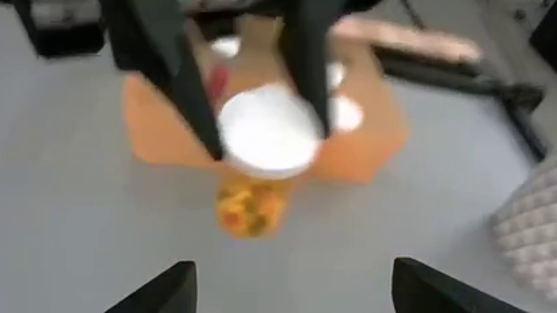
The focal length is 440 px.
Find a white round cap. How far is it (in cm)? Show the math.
Pixel: (269, 124)
Opposite edges: (222, 142), (318, 123)
Apparent span = sqrt((318 - 222)**2 + (142 - 123)**2) = 98 px
Real span ~ 4.3 cm
Depth = focal length * real span / apparent span = 440 * 4.3 / 98 = 19.3 cm
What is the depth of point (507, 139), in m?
0.560
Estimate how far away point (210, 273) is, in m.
0.324
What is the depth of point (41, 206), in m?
0.329
